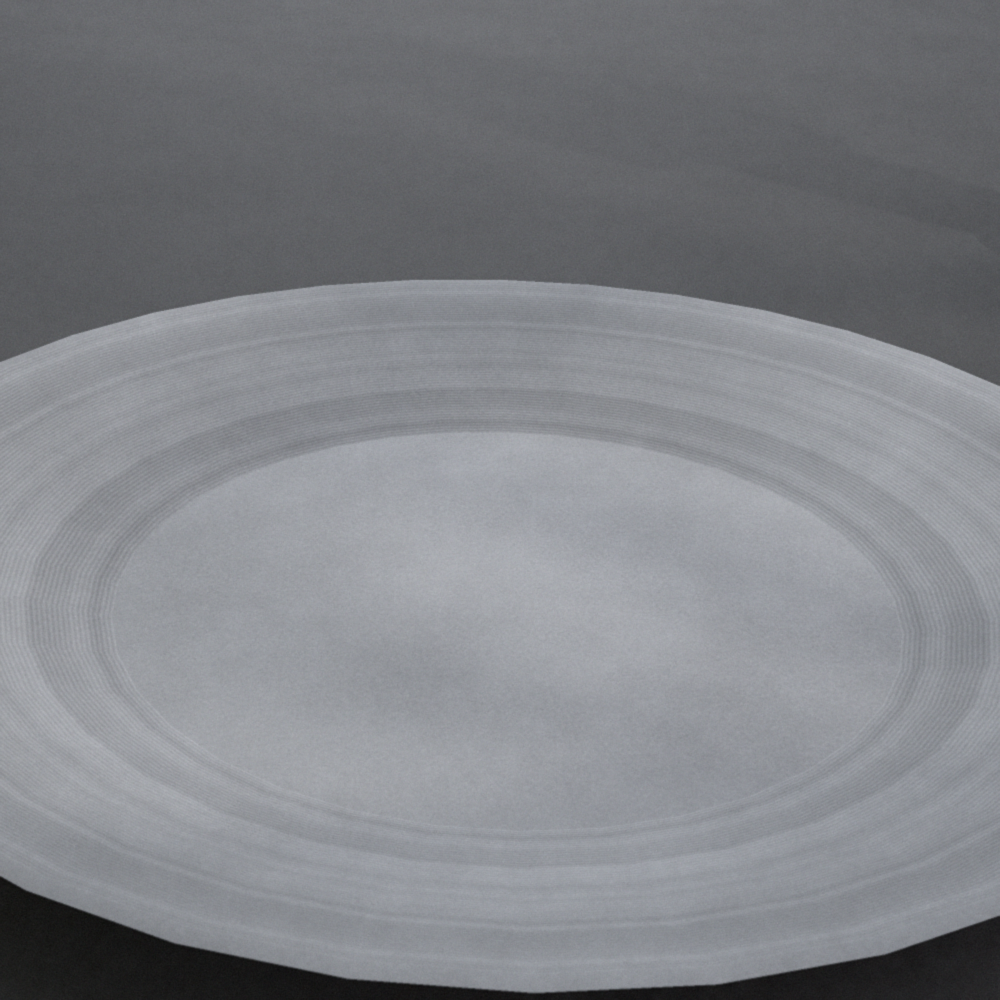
the plate located at (501,635) depth - 0.303m
lens-to-spot at pixel (834,500) distance - 0.352m
the spot at pixel (483,454) z distance from camera - 0.370m
farther-by the spot at pixel (827,454) vs the spot at pixel (886,828) - 0.121m
estimated depth of the spot at pixel (112,79) - 0.686m
lens-to-spot at pixel (81,371) distance - 0.368m
sensor-to-spot at pixel (120,401) distance - 0.364m
